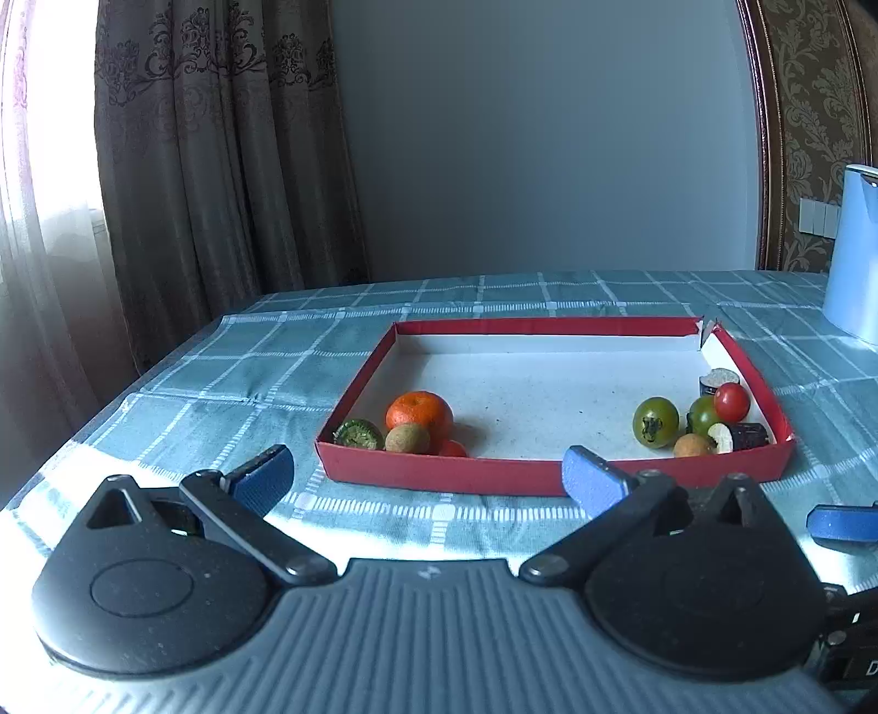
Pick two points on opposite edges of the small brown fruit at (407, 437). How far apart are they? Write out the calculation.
Actual size ≈ 2.7 cm
Edges: (386, 436), (430, 439)
Apparent size = √((430 − 386)² + (439 − 436)²) = 44 px
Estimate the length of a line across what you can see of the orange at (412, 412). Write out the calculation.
Actual size ≈ 4.3 cm
Edges: (392, 403), (450, 428)
Apparent size = √((450 − 392)² + (428 − 403)²) = 63 px
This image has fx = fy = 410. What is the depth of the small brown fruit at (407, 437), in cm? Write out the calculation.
Depth = focal length × actual size / apparent size = 410 × 2.7 / 44 = 25.2 cm
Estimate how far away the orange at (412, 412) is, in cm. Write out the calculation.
Depth = focal length × actual size / apparent size = 410 × 4.3 / 63 = 28.0 cm
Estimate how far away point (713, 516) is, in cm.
6.9
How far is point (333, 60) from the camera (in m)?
1.07
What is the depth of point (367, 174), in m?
1.23
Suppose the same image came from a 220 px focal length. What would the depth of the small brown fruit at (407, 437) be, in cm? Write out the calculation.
Depth = focal length × actual size / apparent size = 220 × 2.7 / 44 = 13.5 cm
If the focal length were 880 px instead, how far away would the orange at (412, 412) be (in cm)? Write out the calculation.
Depth = focal length × actual size / apparent size = 880 × 4.3 / 63 = 60.1 cm
